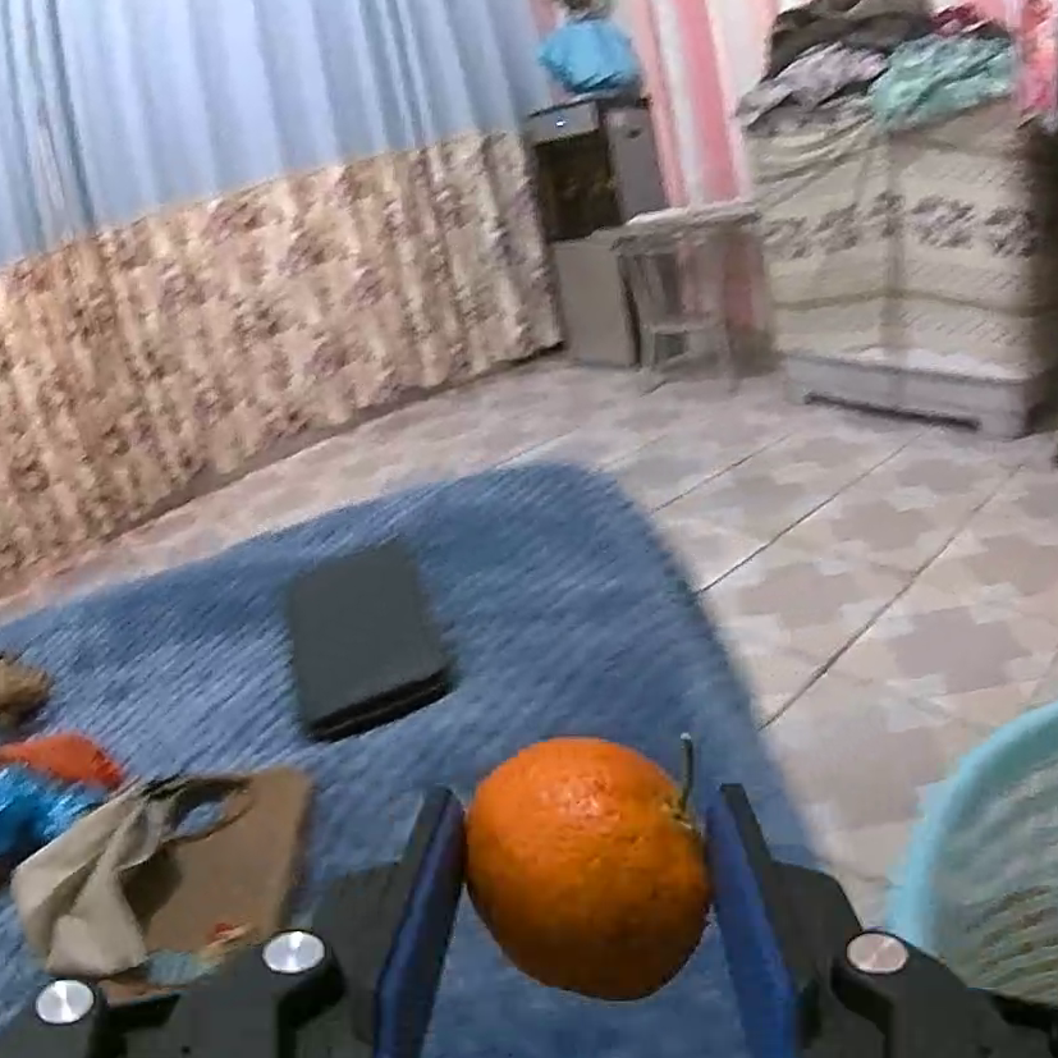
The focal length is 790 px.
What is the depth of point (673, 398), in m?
2.390
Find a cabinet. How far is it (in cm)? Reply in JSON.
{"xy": [898, 234], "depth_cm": 168.0}
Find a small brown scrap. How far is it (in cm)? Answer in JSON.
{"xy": [12, 688], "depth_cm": 38.6}
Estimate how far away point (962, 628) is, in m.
1.141
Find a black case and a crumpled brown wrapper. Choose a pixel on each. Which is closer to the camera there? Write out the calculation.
Black case: at (367, 637), depth: about 39.0 cm
Crumpled brown wrapper: at (85, 891), depth: about 24.5 cm
Compare the depths: 24.5 < 39.0
Closer to the camera: crumpled brown wrapper
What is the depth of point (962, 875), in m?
0.251
